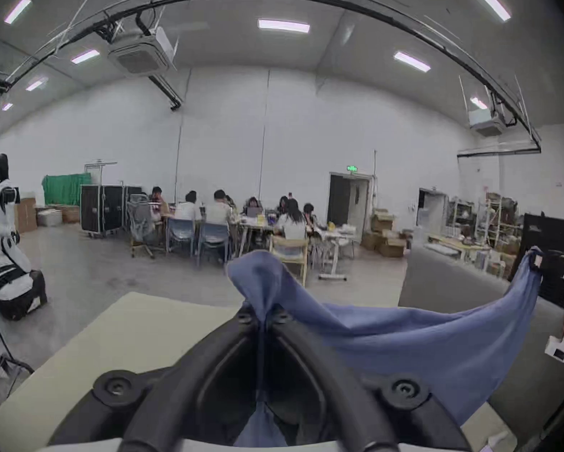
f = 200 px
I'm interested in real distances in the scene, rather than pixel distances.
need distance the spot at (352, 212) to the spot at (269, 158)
Best guess: 353.7 cm.
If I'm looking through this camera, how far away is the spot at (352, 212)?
717.4 cm.
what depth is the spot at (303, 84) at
Close to 558.0 cm.
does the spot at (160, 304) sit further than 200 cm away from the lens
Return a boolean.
False
